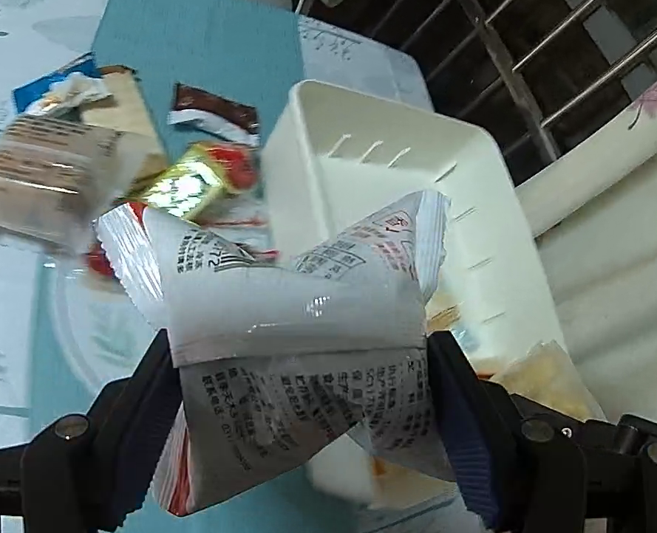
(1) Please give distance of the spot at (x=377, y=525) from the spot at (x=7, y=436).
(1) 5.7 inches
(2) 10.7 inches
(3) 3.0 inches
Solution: 2
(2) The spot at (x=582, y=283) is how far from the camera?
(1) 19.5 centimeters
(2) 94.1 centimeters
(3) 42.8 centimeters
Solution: 3
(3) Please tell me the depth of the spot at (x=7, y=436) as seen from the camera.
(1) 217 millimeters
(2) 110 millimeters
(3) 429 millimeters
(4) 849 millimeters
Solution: 1
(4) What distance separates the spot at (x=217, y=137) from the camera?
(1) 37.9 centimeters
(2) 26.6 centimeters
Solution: 1
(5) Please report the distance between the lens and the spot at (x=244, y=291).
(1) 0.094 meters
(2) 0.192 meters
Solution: 1
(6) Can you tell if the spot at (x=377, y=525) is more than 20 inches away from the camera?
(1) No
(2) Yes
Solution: 1
